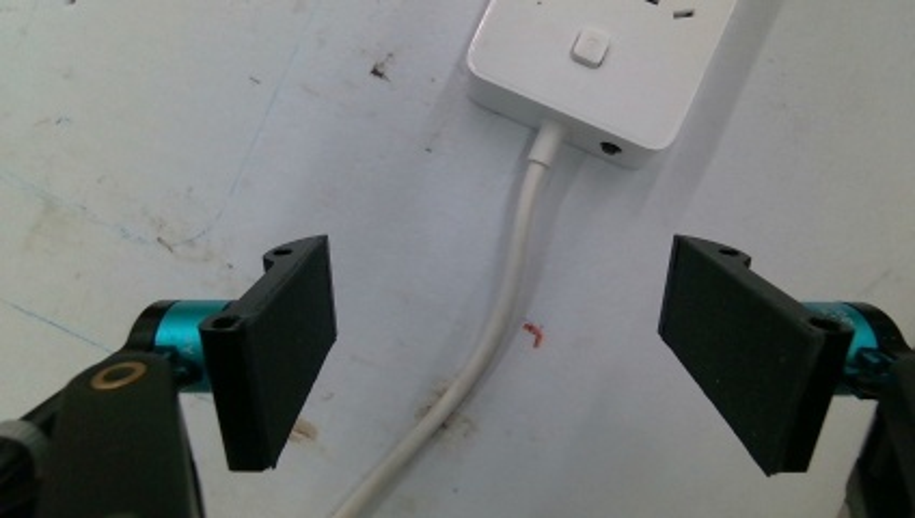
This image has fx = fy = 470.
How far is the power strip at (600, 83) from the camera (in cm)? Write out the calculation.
Actual size ≈ 8.7 cm
Endpoints: (471, 83), (700, 83)
Size in pixels = 700 - 471 = 229 px
Depth = focal length · actual size / size in pixels = 470 · 8.7 / 229 = 17.9 cm
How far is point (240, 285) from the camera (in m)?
0.213
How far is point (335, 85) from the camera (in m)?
0.213
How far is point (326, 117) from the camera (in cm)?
21.3
